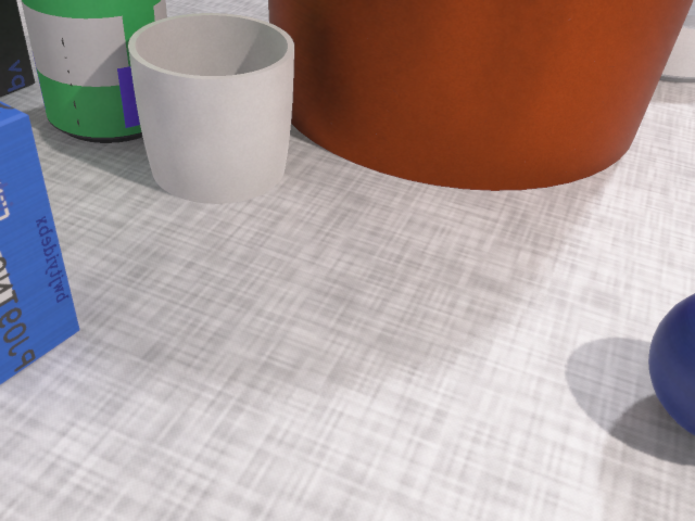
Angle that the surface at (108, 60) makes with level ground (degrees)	90°
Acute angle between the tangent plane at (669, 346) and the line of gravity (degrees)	15°
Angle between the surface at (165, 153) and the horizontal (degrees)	86°
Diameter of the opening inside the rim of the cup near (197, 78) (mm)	53 millimetres
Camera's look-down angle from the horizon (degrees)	39°
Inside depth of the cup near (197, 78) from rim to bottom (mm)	49 millimetres
